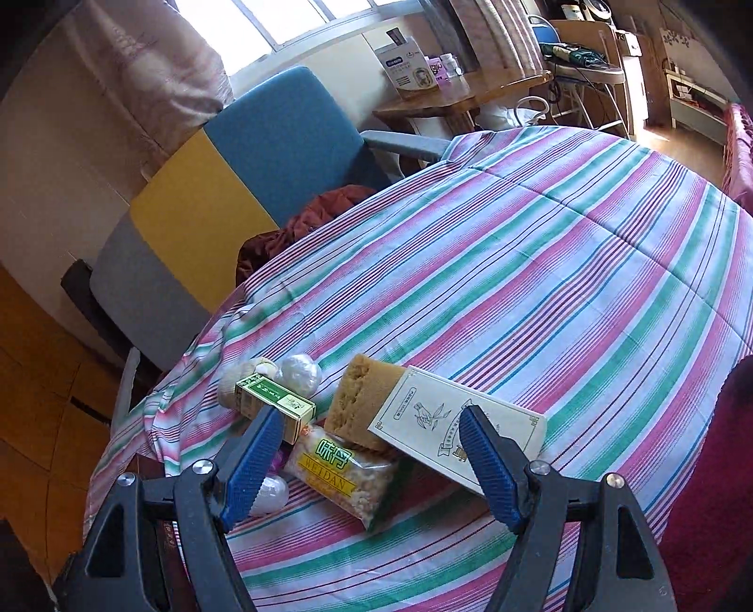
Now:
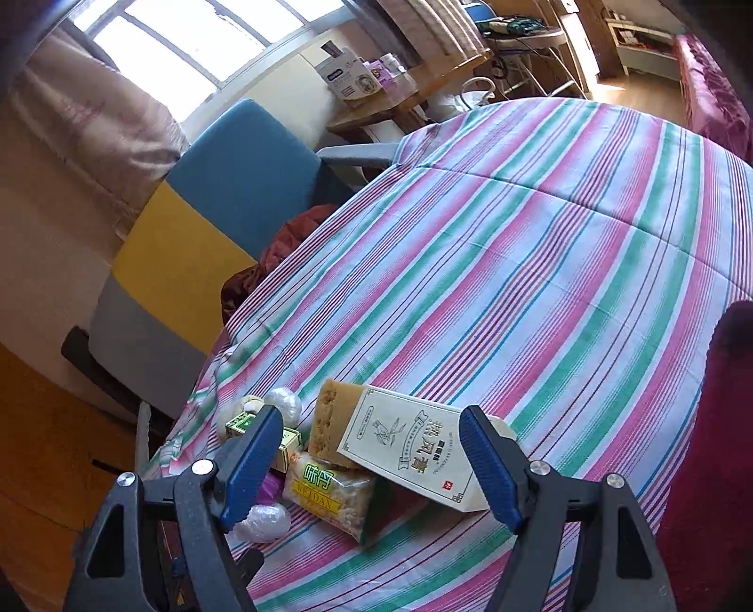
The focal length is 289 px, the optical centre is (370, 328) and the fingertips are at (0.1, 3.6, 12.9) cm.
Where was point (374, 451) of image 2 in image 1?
[412, 433]
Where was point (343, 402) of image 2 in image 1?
[375, 380]
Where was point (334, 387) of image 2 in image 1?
[366, 363]
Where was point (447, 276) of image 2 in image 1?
[491, 277]
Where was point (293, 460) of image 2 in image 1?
[305, 432]
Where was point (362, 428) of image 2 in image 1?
[401, 408]
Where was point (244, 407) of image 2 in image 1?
[256, 368]
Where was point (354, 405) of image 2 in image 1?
[392, 384]
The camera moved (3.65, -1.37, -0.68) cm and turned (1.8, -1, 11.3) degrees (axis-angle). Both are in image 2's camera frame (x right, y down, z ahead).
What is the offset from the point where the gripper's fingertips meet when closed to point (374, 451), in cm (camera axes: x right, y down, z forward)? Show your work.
Same point in image 1: (412, 433)
Lens distortion: small
With the camera's turn undone = (412, 433) rotated by (-1.8, 1, -11.3) degrees = (439, 433)
Parallax in x = 439 − 374 = 65 px
Pixels from centre = 439 − 370 = 69 px
Depth = (focal length × move right − pixels from centre × move ahead) / parallax = (289 × 3.65 − 69 × (-0.68)) / 65 = (1054.85 − (-46.92)) / 65 = 1101.77 / 65 = 17.0 cm
Right of the camera ≈ 0.3 cm
Down from the camera ≈ 7.7 cm
From the fingertips = (right, down, depth) − fingertips = (0.3, 7.7, 17.0) − (0.1, 3.6, 12.9) = (0.2, 4.1, 4.1) cm
Between the fingers? no
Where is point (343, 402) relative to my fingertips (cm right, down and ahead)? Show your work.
Same point in image 1: (375, 380)
Lens distortion: small
With the camera's turn undone = (375, 380) rotated by (-1.8, 1, -11.3) degrees = (391, 387)
Parallax in x = 391 − 343 = 48 px
Pixels from centre = 391 − 370 = 21 px
Depth = (focal length × move right − pixels from centre × move ahead) / parallax = (289 × 3.65 − 21 × (-0.68)) / 48 = (1054.85 − (-14.28)) / 48 = 1069.13 / 48 = 22.3 cm
Right of the camera = (x − centre x) × depth / focal length = (343 − 370) × 22.3 / 289 = -2.1 cm
Down from the camera = (y − centre y) × depth / focal length = (402 − 328) × 22.3 / 289 = 5.7 cm
From the fingertips = (right, down, depth) − fingertips = (-2.1, 5.7, 22.3) − (0.1, 3.6, 12.9) = (-2.2, 2.1, 9.4) cm
Between the fingers? no
